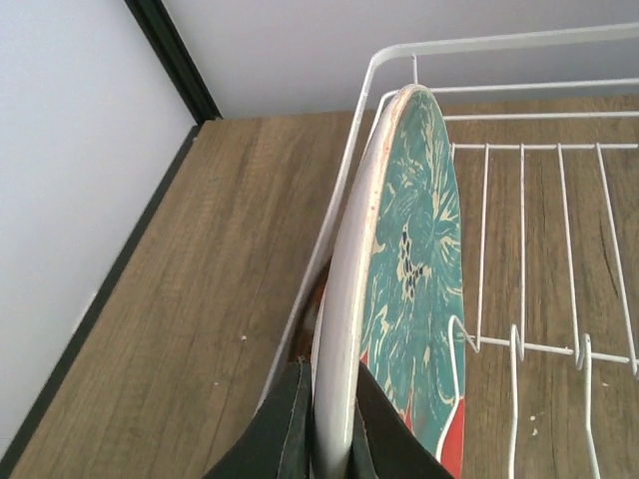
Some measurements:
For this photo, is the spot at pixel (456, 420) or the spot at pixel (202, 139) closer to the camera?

The spot at pixel (456, 420) is closer.

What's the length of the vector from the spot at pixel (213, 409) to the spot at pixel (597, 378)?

~0.276m

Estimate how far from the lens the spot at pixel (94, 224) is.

0.431m.

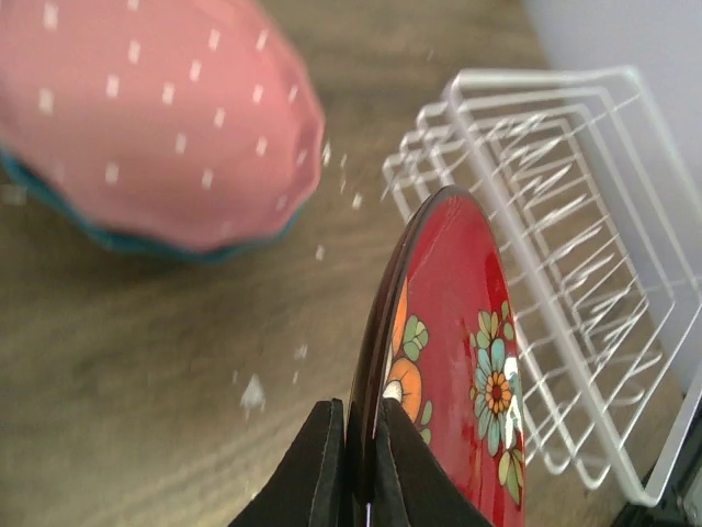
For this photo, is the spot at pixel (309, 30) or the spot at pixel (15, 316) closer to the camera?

The spot at pixel (15, 316) is closer.

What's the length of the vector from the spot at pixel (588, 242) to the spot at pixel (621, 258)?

~0.092m

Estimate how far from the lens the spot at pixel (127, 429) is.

0.220m.

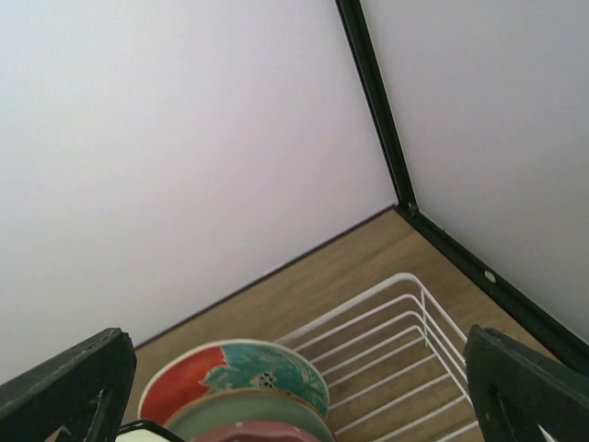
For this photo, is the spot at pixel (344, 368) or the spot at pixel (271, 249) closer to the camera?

The spot at pixel (344, 368) is closer.

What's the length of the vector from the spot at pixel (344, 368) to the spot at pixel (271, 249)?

~0.316m

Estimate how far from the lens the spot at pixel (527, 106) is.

0.350m.

